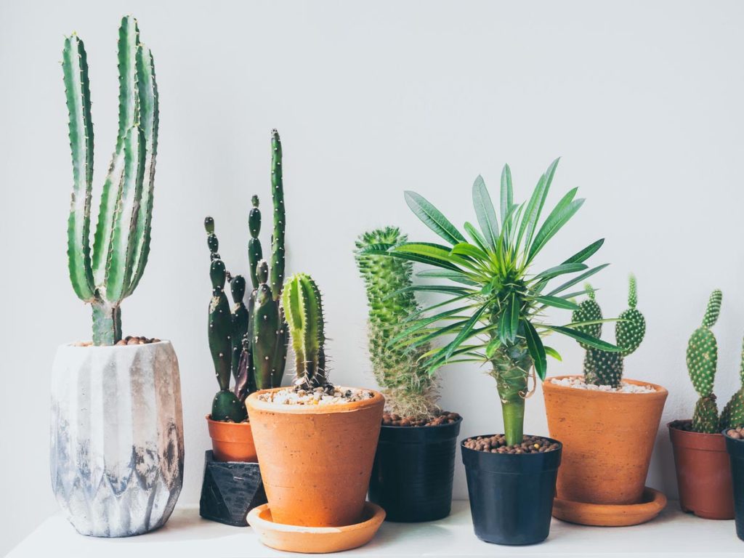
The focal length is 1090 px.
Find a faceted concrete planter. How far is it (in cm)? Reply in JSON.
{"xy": [117, 437], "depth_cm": 103.4}
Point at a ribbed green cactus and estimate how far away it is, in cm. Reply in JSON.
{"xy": [120, 182], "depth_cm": 108.8}
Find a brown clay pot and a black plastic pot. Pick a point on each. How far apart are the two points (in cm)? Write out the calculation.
Brown clay pot: at (315, 458), depth ≈ 101.1 cm
Black plastic pot: at (511, 494), depth ≈ 101.3 cm
Offset across the image ≈ 18.4 cm
Depth offset = 101.3 - 101.1 = 0.2 cm
Straight-line distance = sqrt(offset across the image^2 + depth offset^2) = sqrt(18.4^2 + 0.2^2) = 18.4 cm
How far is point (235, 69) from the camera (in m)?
1.192
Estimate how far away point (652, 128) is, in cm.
118.7
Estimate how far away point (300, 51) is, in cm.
119.4
